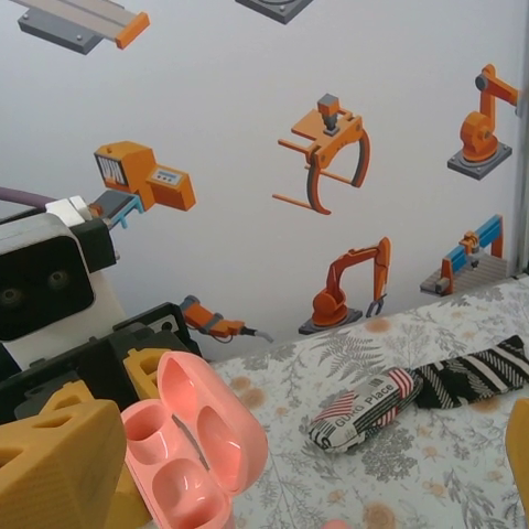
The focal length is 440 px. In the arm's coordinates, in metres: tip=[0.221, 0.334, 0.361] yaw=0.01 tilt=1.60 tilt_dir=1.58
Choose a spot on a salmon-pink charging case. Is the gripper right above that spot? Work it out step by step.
Salmon-pink charging case: pixel (185, 496)
Spot straight below the gripper: below the picture
Offset right in the picture: about -0.045 m
Offset up in the picture: about 0.018 m
Picture right, in the arm's axes = (cos(yaw), sin(yaw)) = (cos(0.01), sin(0.01)) = (1.000, 0.010)
Picture up, in the arm's axes = (-sin(yaw), cos(yaw)) = (-0.010, 1.000)
Move = offset right * picture right + offset up * picture up = -0.045 * (1.000, 0.010) + 0.018 * (-0.010, 1.000) = (-0.045, 0.018) m
Goal = tip + move = (0.221, 0.334) + (-0.045, 0.018) = (0.176, 0.352) m
Length of the move = sqrt((-0.045)^2 + 0.018^2) = 0.048 m
Lined up (within 0.02 m)? 0.048 >= 0.02, so no
